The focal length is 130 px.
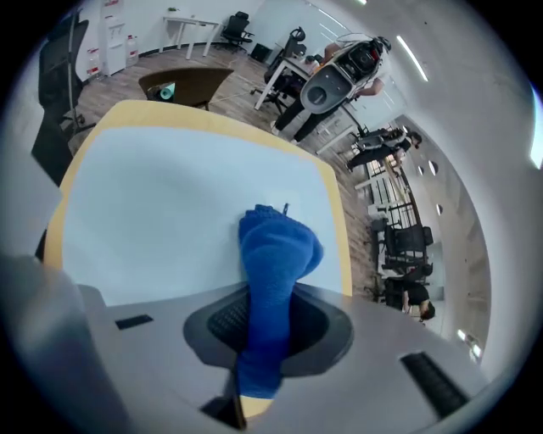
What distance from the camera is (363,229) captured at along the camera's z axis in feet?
6.895

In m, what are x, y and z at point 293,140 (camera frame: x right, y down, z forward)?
(0.277, -1.068, 1.585)

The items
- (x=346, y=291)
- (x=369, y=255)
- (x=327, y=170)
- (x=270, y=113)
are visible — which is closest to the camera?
(x=346, y=291)

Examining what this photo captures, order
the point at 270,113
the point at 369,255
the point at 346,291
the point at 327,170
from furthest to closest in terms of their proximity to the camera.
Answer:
1. the point at 369,255
2. the point at 270,113
3. the point at 327,170
4. the point at 346,291

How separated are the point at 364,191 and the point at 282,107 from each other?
2.542m

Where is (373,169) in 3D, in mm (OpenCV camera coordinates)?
(3170, -1524, 3304)

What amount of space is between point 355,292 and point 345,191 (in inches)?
65.61

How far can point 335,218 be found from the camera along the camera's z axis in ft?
1.075

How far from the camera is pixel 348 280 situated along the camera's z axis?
29.3 cm

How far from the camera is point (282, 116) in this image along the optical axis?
51.06 inches

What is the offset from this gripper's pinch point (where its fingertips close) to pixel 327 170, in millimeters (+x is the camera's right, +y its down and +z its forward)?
(175, -202, 266)

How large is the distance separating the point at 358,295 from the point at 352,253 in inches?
27.39

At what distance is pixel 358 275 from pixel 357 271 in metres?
0.074

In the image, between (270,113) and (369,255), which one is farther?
(369,255)

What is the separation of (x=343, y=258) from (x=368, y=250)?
7.967 ft

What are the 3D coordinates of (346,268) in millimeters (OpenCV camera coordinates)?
(195, 135, 302)

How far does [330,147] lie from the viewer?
7.572 feet

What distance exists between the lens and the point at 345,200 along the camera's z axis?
1.984 meters

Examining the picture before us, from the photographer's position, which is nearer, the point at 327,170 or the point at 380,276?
the point at 327,170

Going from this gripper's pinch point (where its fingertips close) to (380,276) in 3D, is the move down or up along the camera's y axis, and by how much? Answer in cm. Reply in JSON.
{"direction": "down", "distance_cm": 123.7}

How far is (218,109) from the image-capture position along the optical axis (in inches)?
46.09

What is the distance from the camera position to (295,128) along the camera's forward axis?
1.834m

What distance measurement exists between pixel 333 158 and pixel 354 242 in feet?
5.146

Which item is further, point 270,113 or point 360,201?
point 360,201

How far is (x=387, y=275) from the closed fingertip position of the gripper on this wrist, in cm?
338.5

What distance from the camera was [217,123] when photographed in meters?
0.219
